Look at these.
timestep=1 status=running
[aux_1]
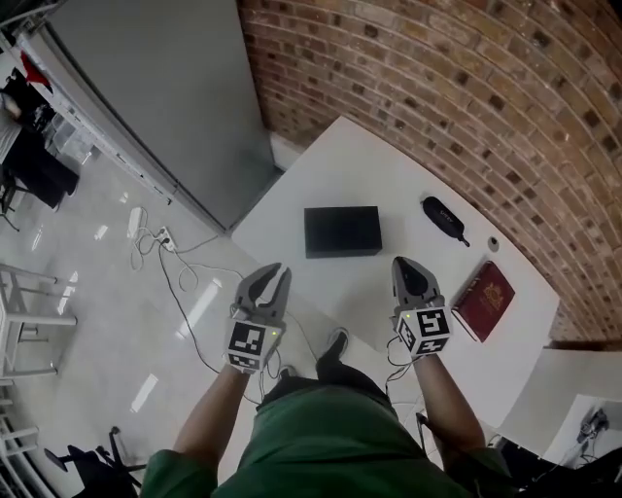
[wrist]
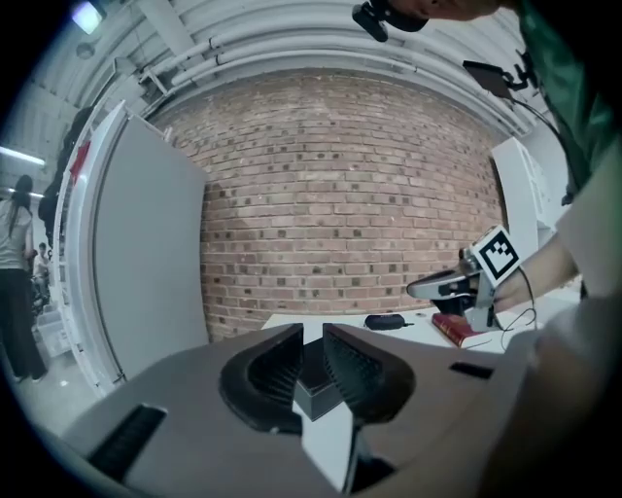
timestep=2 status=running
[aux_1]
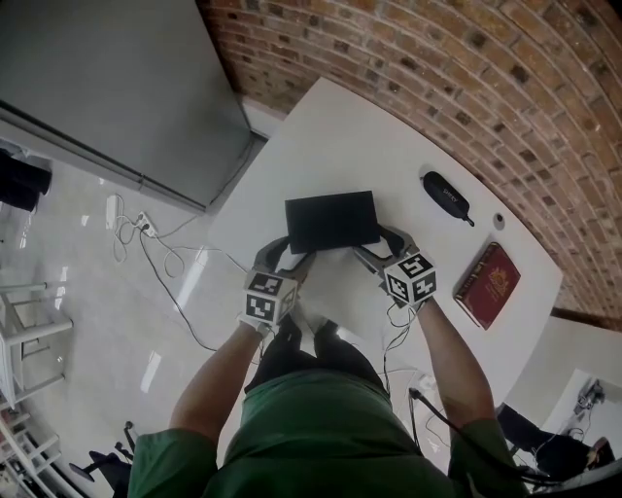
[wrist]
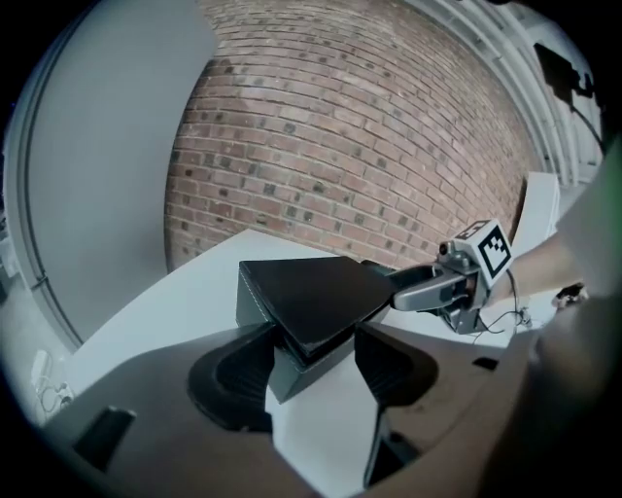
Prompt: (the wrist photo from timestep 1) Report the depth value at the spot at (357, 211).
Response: Relative to the camera, the spot at (357, 211) sits at a depth of 693 millimeters.

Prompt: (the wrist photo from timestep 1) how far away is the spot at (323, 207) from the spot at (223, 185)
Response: Going straight from the spot at (223, 185) to the spot at (323, 207) covers 578 millimeters.

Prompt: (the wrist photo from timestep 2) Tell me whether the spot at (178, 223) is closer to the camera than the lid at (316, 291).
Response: no

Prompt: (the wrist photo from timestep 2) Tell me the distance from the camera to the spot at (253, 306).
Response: The spot at (253, 306) is at a depth of 134 millimeters.

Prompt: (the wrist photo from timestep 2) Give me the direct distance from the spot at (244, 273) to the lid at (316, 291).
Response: The segment joining the spot at (244, 273) and the lid at (316, 291) has a length of 77 millimeters.

